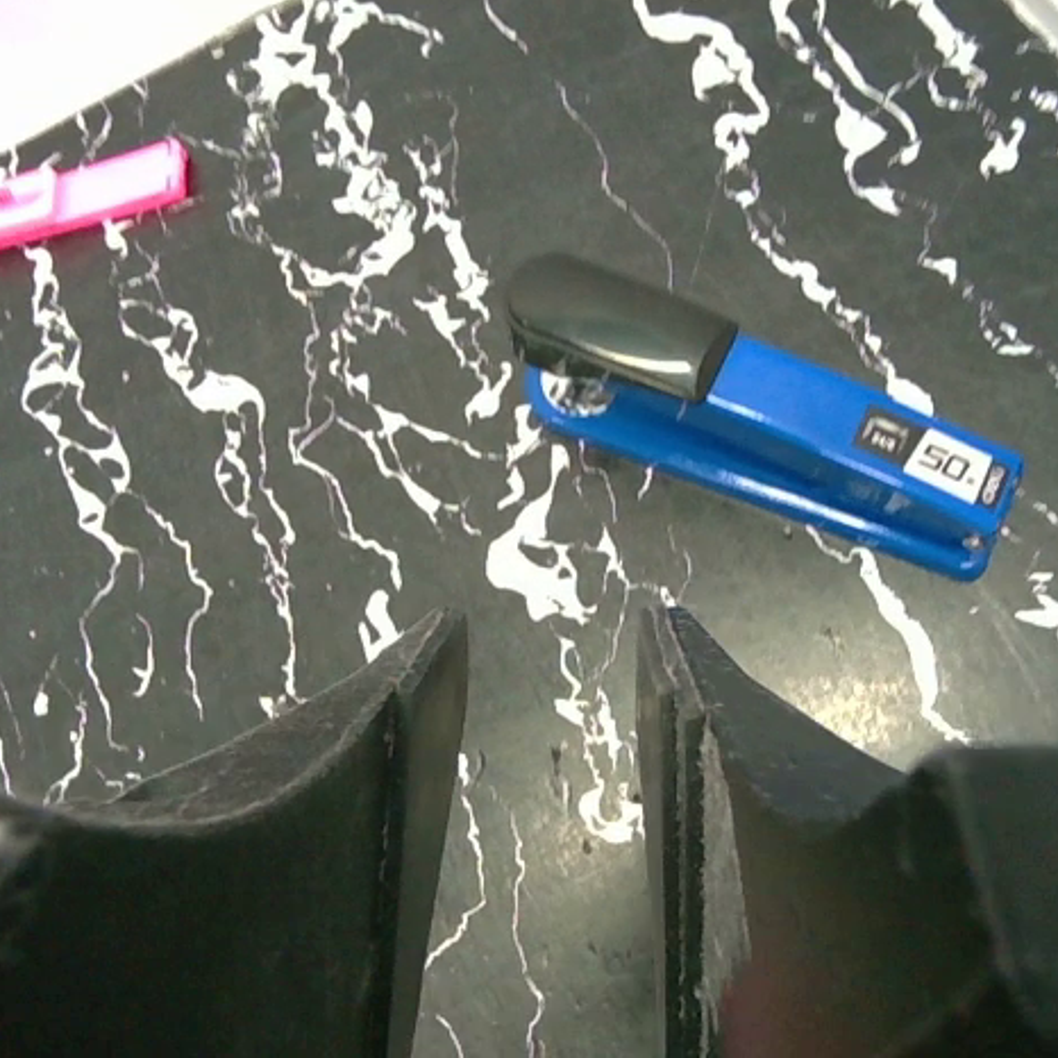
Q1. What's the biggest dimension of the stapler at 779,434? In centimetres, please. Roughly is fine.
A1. 14

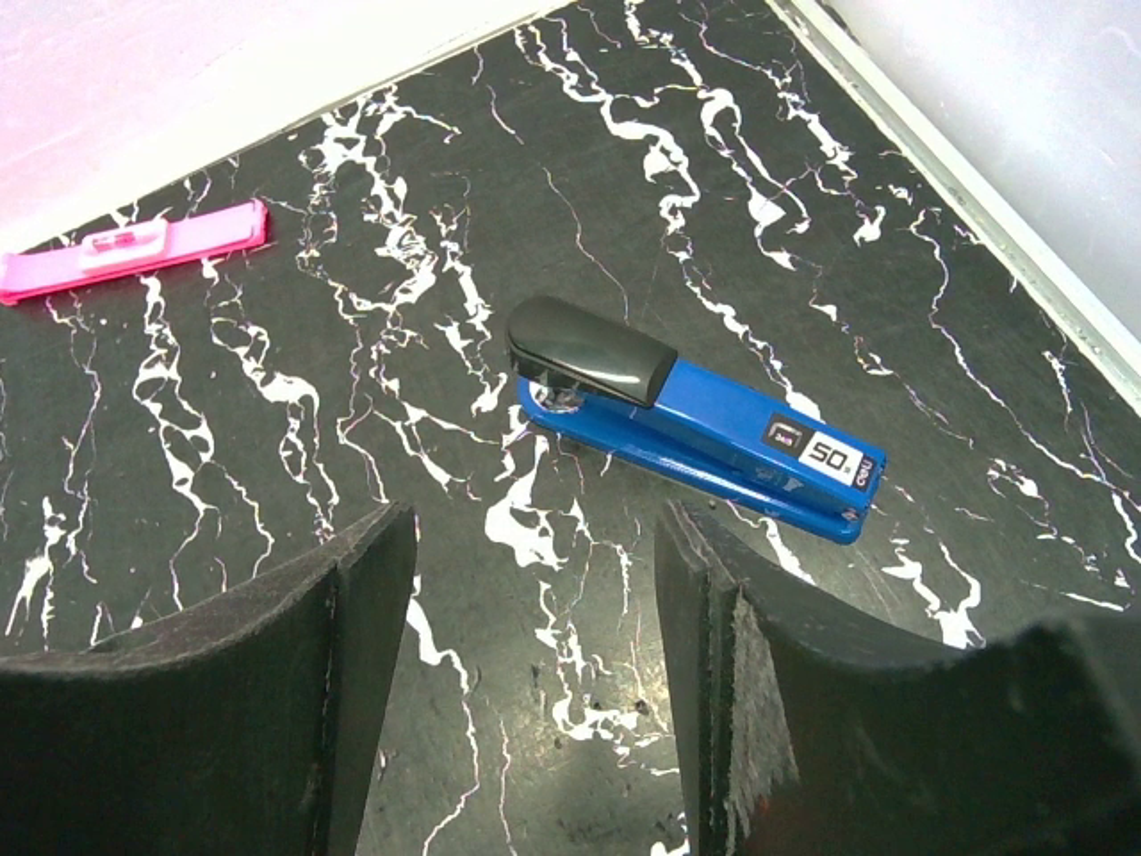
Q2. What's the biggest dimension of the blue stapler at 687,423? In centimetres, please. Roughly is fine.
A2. 14

